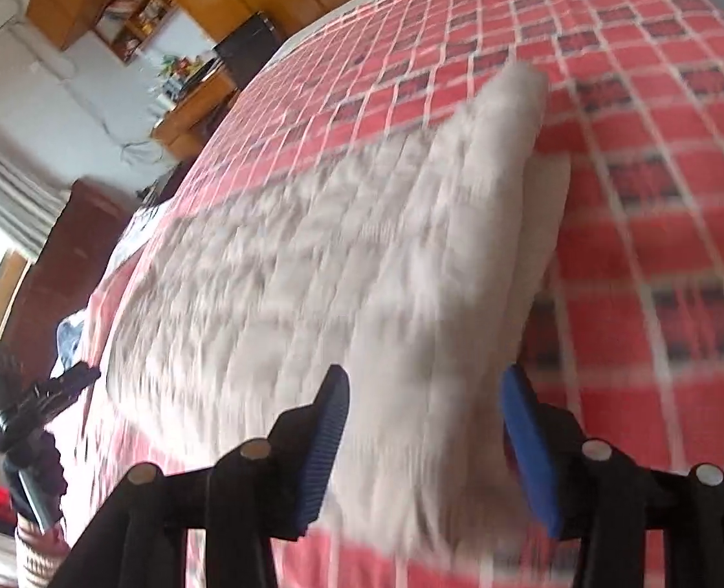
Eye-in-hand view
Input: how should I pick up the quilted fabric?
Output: Pinch a folded edge between the jaws and lift slowly so the folds stay together.
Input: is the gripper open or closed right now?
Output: The gripper is open, with a clear gap between its two jaws.
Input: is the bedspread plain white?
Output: No, it's red checked.
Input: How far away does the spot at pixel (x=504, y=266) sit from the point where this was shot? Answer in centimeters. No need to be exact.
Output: 18 cm
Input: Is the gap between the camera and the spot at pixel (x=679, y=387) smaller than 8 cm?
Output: No
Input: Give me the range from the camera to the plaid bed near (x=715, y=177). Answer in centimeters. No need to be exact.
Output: 16 cm
